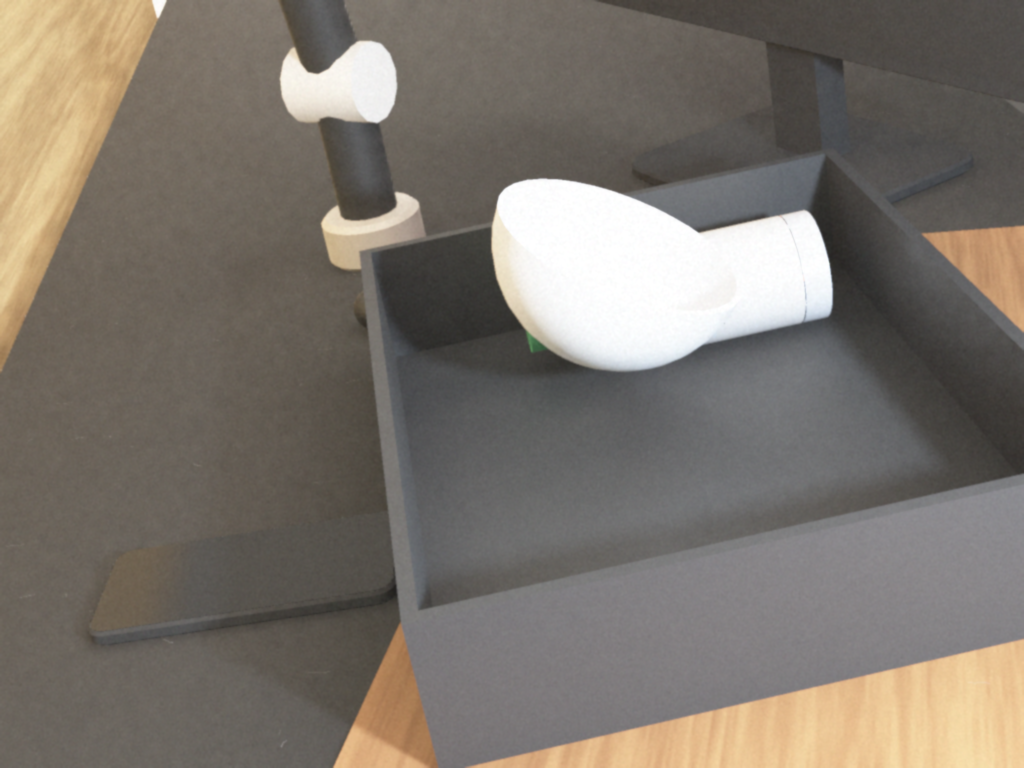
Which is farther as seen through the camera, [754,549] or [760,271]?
[760,271]

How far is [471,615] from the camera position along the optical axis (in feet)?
1.98

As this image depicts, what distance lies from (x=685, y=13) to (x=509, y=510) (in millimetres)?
551

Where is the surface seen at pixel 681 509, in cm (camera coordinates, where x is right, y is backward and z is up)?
(8.4, -76.9, -6.2)

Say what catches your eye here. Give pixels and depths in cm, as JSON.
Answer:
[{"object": "bowl", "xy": [611, 262], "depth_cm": 88.3}]

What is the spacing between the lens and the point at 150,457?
0.93m

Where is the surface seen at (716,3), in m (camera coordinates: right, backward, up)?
(0.152, -1.158, 0.283)

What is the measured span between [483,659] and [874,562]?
0.16 metres

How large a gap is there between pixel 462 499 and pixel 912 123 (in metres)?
0.57

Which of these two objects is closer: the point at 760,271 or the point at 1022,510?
the point at 1022,510

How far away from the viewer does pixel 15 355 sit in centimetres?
110.9

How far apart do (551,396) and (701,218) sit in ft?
0.53

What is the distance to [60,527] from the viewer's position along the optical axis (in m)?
0.88

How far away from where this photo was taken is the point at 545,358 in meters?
0.94

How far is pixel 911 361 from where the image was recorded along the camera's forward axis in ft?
2.82

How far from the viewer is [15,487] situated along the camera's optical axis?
92.8 centimetres

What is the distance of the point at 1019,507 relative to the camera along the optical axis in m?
0.61

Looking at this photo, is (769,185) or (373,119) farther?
(373,119)
